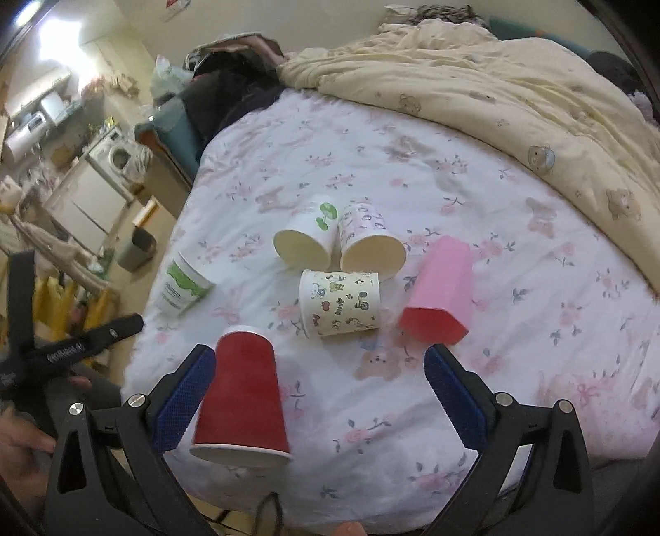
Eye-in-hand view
[INFO] straight-line distance pixel [163, 245] to pixel [286, 109] (mm): 1182
[INFO] pixel [192, 327] distance to camera (mm): 315
[INFO] true distance pixel [342, 71] to pixel [111, 342] (mm): 772
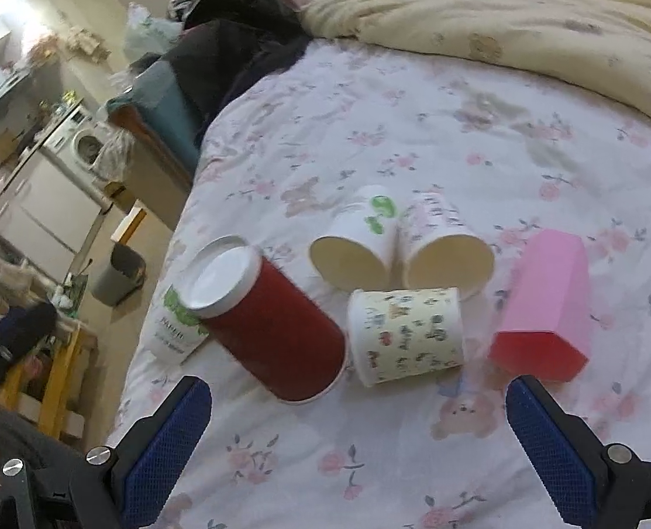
[INFO] straight-line distance pixel [351, 124] to pixel [271, 470] (mm): 447
[INFO] pixel [271, 470] distance to camera (mm): 246
[INFO] true distance pixel [365, 464] to pixel [99, 234] (mm): 2735
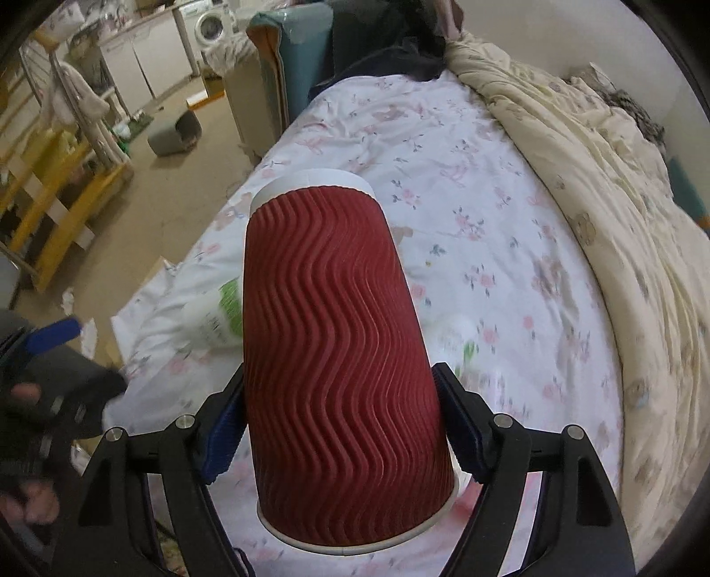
[INFO] straight-line distance pixel [145, 205] to pixel [448, 270] (mm): 1288
[INFO] pixel [145, 205] distance to camera (mm): 969
[INFO] true distance pixel [427, 145] to pixel [251, 248] (mm): 417
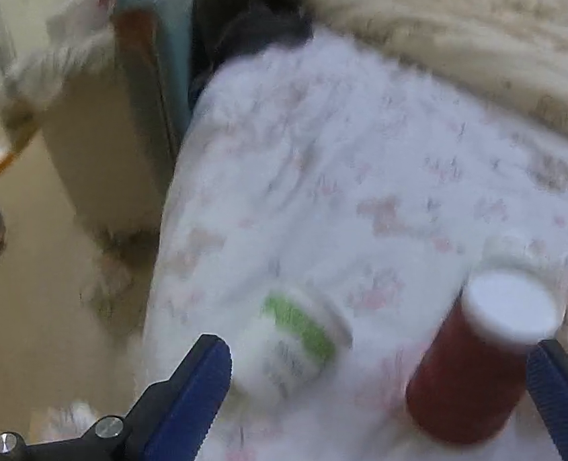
[INFO] straight-line distance pixel [149, 406] to pixel [458, 127] (mm): 580
[INFO] pixel [533, 324] distance to camera (mm): 179
[INFO] true distance pixel [76, 178] to pixel [533, 324] (mm): 989
